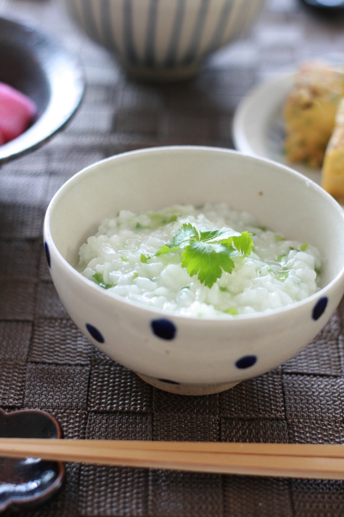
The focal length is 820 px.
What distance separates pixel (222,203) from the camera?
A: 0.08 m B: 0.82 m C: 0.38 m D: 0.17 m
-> C
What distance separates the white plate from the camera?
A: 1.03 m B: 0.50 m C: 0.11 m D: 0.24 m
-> B
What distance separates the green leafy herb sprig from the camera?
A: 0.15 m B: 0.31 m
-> B
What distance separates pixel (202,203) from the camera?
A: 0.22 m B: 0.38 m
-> B
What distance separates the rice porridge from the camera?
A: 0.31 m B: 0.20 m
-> A
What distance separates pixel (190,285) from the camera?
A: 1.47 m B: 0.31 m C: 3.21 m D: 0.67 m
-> B
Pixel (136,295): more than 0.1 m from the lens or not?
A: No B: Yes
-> B
